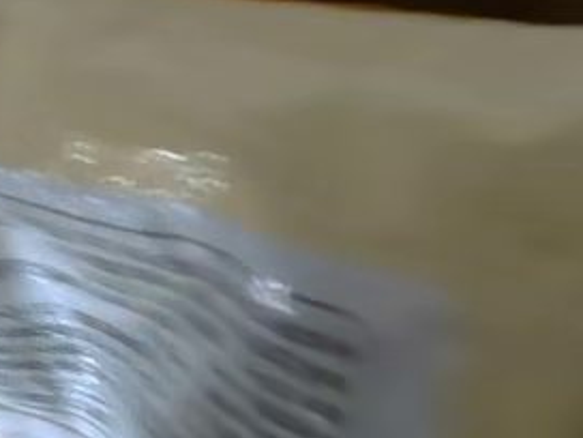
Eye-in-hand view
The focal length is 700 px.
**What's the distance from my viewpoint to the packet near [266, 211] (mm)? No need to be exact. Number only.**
83

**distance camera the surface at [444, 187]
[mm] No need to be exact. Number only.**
75

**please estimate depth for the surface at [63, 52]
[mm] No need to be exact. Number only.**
92

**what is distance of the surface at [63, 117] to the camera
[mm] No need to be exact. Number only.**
92

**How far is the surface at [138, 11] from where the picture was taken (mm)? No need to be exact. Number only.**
88

